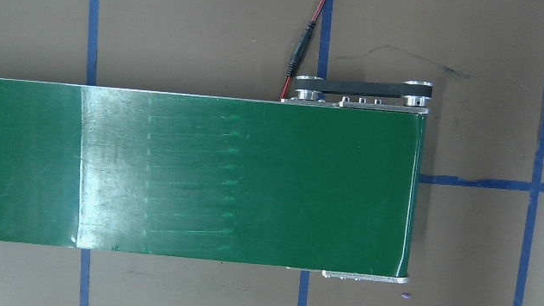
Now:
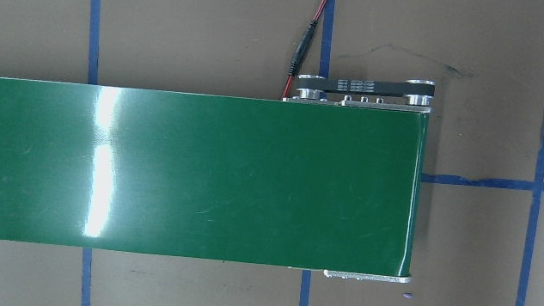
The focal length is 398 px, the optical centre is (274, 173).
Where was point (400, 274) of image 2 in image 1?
[399, 275]
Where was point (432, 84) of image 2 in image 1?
[430, 85]
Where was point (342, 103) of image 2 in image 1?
[340, 104]
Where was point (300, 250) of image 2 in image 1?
[298, 251]
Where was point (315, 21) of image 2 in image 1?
[314, 23]
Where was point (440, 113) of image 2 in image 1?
[438, 114]
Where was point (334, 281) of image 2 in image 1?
[333, 281]
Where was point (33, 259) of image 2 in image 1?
[31, 260]
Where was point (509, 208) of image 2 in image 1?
[506, 208]
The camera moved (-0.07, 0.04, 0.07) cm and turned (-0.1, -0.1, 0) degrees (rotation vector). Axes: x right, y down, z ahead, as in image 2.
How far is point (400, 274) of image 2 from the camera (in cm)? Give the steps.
Match in image 1: (399, 275)
Lens distortion: small
With the camera's turn undone = (399, 275) rotated by (0.1, 0.1, 0) degrees = (400, 274)
Disparity in x = 400 − 400 = 0 px, too small to triangulate
Depth ≈ 36.9 cm
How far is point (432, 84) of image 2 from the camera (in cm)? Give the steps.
Match in image 1: (430, 85)
Lens distortion: small
With the camera's turn undone = (430, 85) rotated by (0.1, 0.1, 0) degrees = (431, 84)
Disparity in x = 431 − 432 = -1 px, too small to triangulate
Depth ≈ 34.7 cm
